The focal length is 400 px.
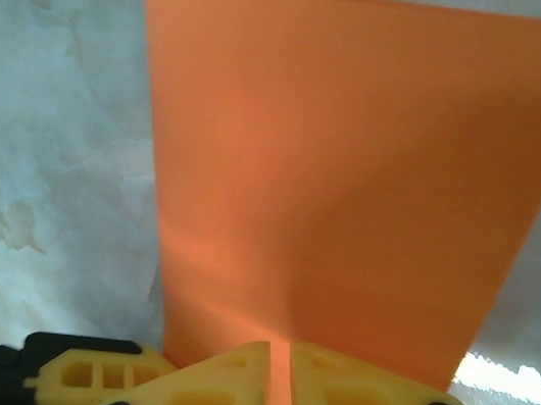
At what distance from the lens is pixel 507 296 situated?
0.09 meters

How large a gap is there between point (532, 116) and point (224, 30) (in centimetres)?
7.9

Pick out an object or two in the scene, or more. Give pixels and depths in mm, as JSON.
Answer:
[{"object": "orange paper", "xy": [360, 184], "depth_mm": 101}]

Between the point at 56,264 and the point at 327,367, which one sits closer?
the point at 327,367

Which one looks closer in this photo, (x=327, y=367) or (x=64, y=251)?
(x=327, y=367)

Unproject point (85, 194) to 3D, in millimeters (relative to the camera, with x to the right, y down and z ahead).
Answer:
(-76, -3, 167)

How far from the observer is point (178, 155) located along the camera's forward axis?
13.2cm

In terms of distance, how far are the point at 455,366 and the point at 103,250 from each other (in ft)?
0.45

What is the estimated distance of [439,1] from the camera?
0.09 m

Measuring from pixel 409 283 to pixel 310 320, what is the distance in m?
0.03

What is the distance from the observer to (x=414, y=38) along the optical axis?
0.284 ft

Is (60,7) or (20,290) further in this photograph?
(20,290)

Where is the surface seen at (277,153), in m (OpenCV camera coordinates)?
(0.002, -0.014, 0.112)

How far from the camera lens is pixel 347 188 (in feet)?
0.34

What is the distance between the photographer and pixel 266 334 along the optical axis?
0.422 ft

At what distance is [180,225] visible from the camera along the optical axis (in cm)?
13.9

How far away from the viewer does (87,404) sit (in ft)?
0.40

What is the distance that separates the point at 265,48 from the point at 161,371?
11.6cm
